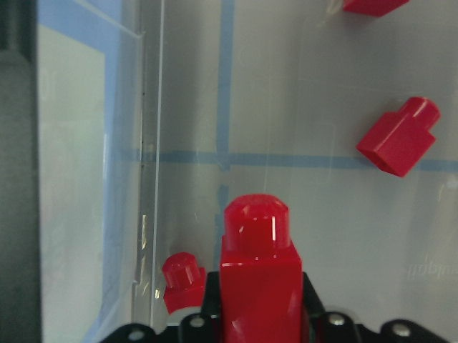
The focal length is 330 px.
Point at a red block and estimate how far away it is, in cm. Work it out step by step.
Location: (399, 138)
Endpoints: (383, 115), (425, 152)
Apparent size = sqrt((425 - 383)^2 + (152 - 115)^2) = 56 px
Actual size ≈ 4.1 cm
Distance = focal length * actual size / apparent size = 330 * 4.1 / 56 = 24.2 cm
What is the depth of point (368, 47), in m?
0.25
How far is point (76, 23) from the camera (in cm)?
15.2
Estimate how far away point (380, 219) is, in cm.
28.0
